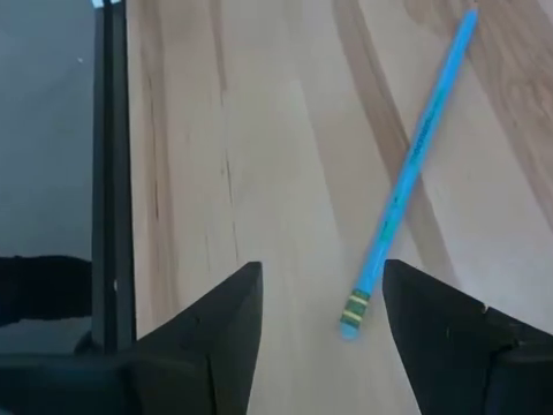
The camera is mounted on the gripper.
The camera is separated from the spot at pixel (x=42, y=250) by 21.0 centimeters.
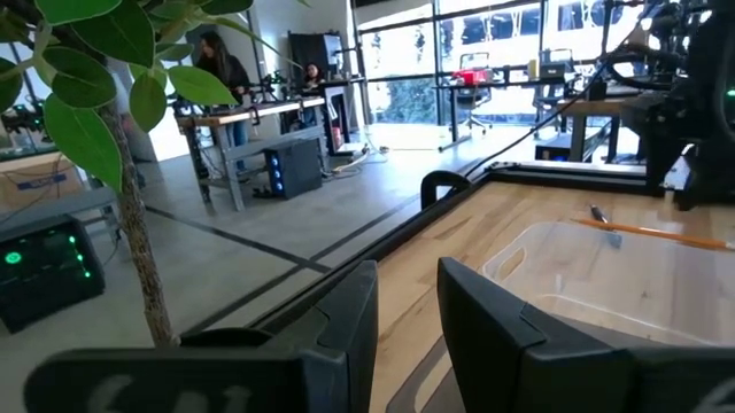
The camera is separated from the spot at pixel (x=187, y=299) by 204.7 centimeters.
